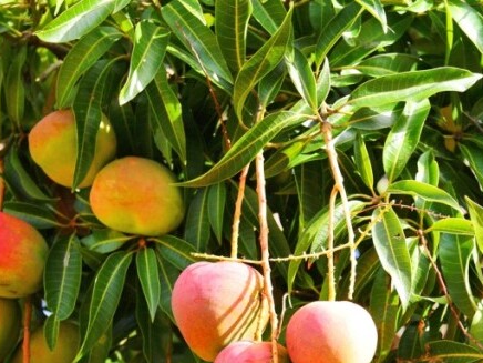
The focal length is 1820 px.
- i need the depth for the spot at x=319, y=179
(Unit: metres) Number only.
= 1.81
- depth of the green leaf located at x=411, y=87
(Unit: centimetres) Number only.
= 172
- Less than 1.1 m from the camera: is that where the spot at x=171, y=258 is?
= no
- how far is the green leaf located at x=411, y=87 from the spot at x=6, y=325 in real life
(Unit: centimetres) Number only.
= 51
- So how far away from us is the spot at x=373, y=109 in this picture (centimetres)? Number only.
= 173
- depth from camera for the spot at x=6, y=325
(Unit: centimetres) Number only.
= 191
